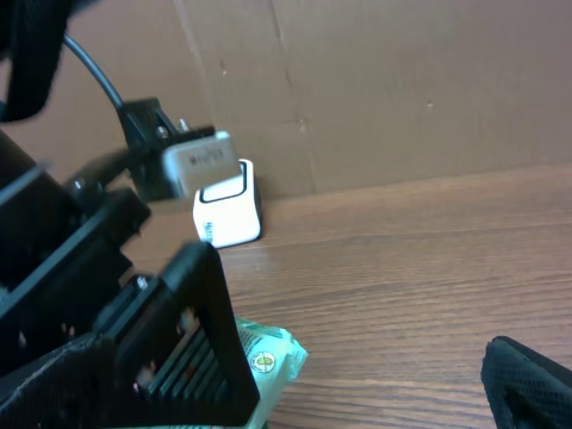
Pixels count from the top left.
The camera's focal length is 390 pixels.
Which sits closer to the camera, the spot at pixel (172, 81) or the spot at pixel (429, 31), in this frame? the spot at pixel (429, 31)
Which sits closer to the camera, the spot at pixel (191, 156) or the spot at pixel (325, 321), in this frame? the spot at pixel (191, 156)
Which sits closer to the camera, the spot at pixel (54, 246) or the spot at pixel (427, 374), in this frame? the spot at pixel (54, 246)
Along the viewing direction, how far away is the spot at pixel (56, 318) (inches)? 4.6 in
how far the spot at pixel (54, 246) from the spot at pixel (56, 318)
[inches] 1.2 in
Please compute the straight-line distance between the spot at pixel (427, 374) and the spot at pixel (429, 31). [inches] 16.8 in
